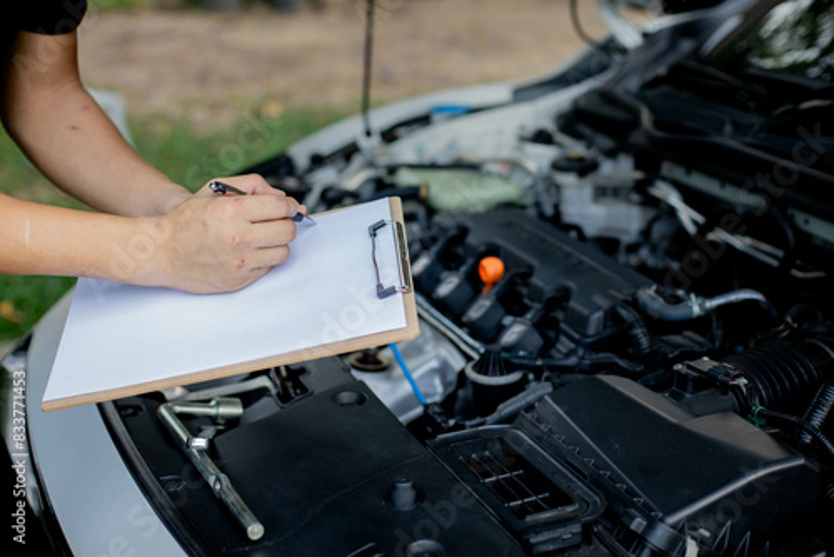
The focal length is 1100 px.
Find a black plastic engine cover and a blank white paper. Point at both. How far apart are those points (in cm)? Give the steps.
Black plastic engine cover: pixel (542, 265), depth ≈ 121.4 cm
Blank white paper: pixel (231, 319), depth ≈ 94.0 cm
Difference in the image plane ≈ 30.1 cm
Depth difference = 121.4 − 94.0 = 27.4 cm
Distance = √(difference in the image plane² + depth difference²) = √(30.1² + 27.4²) = 40.7 cm
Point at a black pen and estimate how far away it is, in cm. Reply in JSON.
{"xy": [241, 192], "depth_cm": 99.6}
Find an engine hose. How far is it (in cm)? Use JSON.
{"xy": [696, 304], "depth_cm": 112.0}
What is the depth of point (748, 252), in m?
1.26
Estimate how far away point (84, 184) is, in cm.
111.4
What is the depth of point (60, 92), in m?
1.12
